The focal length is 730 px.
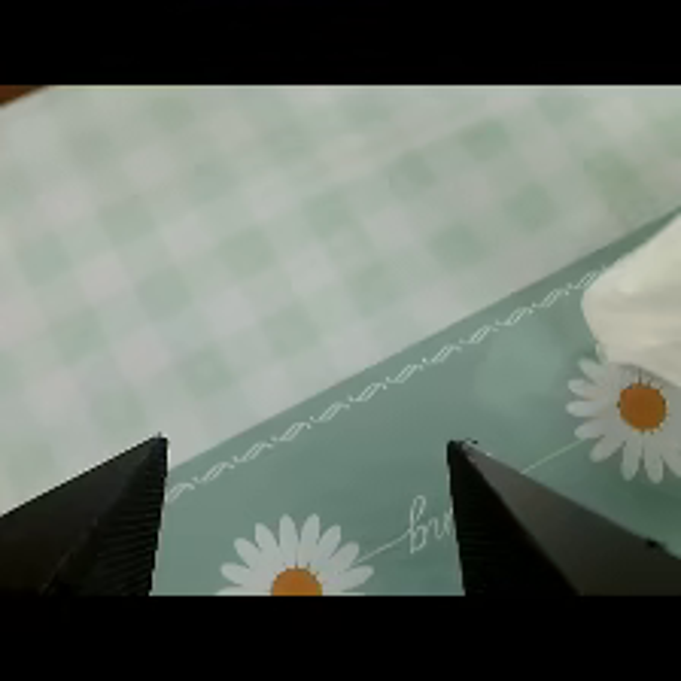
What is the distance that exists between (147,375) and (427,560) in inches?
10.48

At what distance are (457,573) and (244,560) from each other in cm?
16.2

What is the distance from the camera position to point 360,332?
1.985 feet

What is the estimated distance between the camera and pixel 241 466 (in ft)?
1.893

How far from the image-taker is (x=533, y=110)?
66.1cm

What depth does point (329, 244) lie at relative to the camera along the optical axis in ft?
2.053

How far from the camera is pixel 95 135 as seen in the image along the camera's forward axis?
65.2 cm

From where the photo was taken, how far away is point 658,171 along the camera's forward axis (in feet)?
2.111

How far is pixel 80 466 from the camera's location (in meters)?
0.578

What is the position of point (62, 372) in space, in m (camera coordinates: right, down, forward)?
(-0.208, 0.016, 0.597)

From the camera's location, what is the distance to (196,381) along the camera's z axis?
0.595 meters

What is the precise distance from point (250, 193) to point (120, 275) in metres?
0.133

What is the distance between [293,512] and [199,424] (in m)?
0.103

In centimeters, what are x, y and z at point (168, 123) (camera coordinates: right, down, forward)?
(-13.3, -20.6, 65.6)

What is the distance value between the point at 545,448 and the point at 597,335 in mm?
104

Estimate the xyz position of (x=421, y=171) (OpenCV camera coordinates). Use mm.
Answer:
(92, -159, 644)

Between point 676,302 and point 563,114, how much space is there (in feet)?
0.664

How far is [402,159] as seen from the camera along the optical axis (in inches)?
25.48
